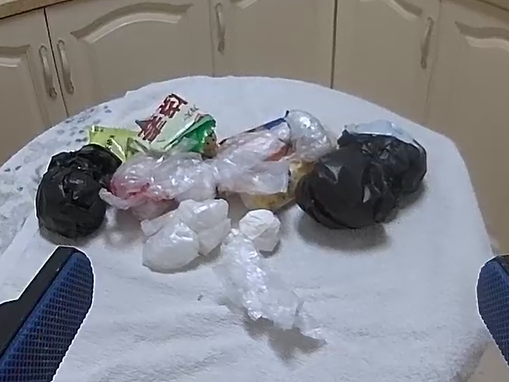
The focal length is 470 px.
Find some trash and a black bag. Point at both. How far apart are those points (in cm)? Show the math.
Trash: pixel (192, 228), depth ~ 42.4 cm
Black bag: pixel (68, 205), depth ~ 42.0 cm
Difference across the image ~ 12.8 cm
Depth difference = 42.4 - 42.0 = 0.4 cm
Straight-line distance = sqrt(difference across the image**2 + depth difference**2) = sqrt(12.8**2 + 0.4**2) = 12.8 cm
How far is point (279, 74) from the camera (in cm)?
140.6
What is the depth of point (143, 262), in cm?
40.9
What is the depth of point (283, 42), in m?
1.36
